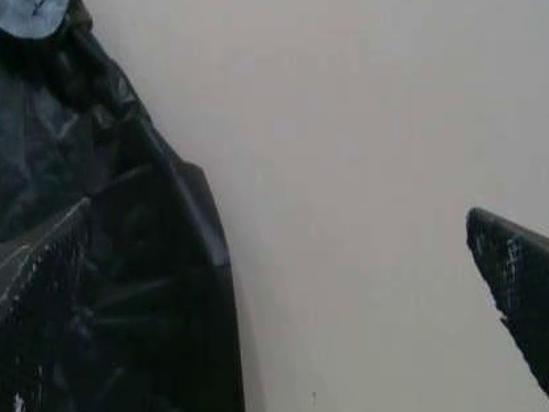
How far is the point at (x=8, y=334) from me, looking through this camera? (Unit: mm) approximately 75 millimeters
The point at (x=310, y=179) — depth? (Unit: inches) approximately 15.4 inches
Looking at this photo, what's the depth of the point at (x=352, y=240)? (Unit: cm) approximately 39.1 centimeters
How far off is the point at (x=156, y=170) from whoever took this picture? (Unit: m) approximately 0.365 meters
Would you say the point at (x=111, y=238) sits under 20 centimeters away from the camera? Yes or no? no
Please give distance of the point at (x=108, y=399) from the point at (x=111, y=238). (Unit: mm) approximately 106 millimeters
